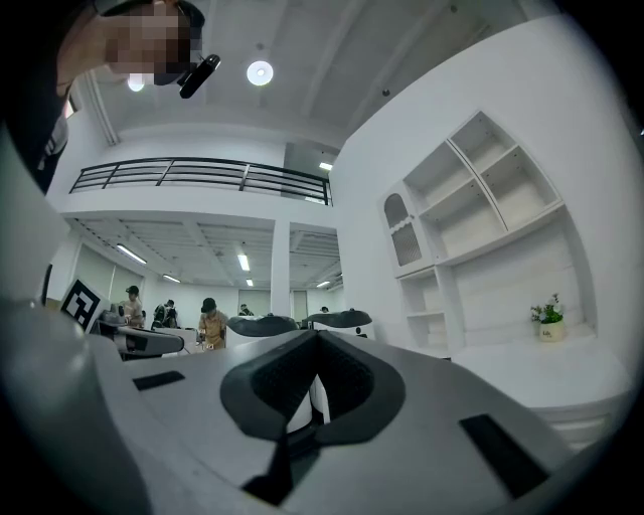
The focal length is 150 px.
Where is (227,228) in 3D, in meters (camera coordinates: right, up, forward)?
(-1.798, 0.486, 2.616)

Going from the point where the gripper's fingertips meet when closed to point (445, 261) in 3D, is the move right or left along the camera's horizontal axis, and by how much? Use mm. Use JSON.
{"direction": "right", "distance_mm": 660}

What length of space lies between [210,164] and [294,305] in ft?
18.987

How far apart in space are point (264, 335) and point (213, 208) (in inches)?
74.45

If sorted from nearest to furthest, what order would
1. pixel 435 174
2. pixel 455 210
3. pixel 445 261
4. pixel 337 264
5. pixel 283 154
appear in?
pixel 445 261 → pixel 455 210 → pixel 435 174 → pixel 283 154 → pixel 337 264

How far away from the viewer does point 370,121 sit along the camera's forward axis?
1.696m

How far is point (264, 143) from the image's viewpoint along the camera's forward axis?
3193 mm

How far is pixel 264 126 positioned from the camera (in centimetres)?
297.0

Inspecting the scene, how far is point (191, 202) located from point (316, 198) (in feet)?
6.926

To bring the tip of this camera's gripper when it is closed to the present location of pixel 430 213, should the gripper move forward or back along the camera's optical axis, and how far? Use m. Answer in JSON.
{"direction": "forward", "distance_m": 0.717}

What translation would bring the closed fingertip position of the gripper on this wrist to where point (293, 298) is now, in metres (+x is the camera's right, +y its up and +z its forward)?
(-1.259, -1.901, 6.400)

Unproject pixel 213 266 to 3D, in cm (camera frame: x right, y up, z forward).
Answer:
(-328.6, -36.2, 404.2)

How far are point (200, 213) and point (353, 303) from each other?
2.433 m

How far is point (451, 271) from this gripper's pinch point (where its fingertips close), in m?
1.080

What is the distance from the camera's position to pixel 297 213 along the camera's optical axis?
230.5 centimetres

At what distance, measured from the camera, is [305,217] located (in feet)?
7.664

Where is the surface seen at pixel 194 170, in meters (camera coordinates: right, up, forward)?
(-2.387, 1.574, 2.133)

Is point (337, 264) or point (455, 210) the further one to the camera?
point (337, 264)

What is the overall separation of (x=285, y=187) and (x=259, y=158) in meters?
1.130

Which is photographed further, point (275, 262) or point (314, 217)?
point (314, 217)

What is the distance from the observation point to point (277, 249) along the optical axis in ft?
6.529

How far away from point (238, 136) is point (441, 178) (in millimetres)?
4412

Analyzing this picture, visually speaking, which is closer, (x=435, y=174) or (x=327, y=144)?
(x=435, y=174)

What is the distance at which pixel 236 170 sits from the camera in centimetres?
237.7

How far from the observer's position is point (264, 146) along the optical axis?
314.4 centimetres

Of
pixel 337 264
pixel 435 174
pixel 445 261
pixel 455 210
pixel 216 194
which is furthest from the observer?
pixel 337 264

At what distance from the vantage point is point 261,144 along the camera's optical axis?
10.316ft
